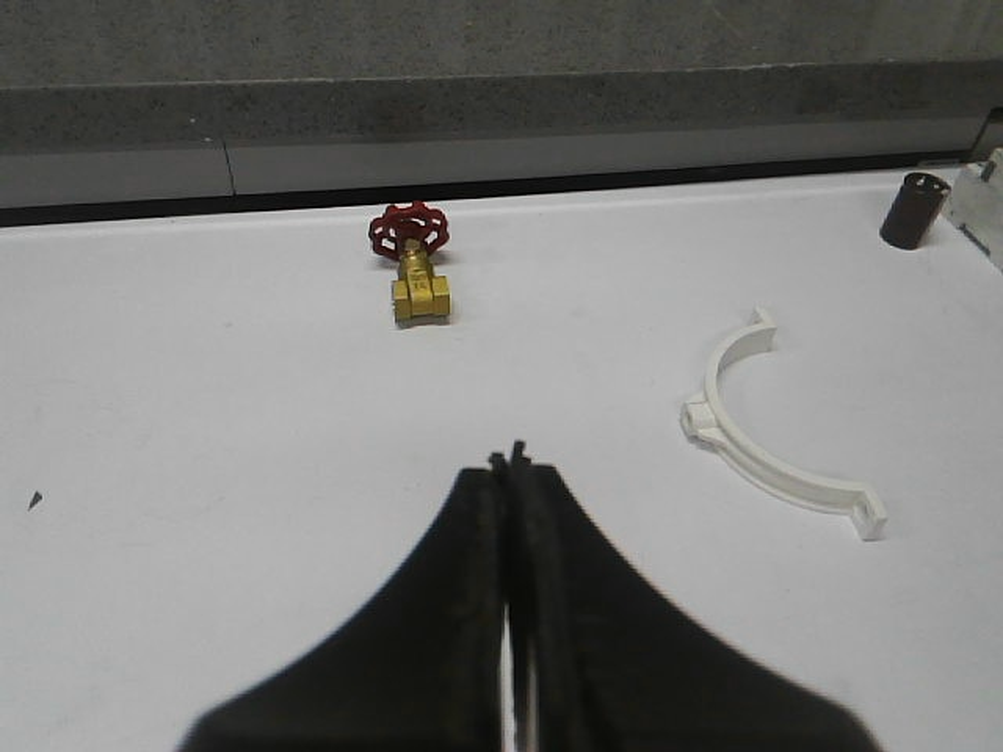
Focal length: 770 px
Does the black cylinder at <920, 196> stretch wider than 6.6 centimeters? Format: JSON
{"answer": false}

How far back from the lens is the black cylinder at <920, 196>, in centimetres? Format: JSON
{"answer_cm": 52.4}

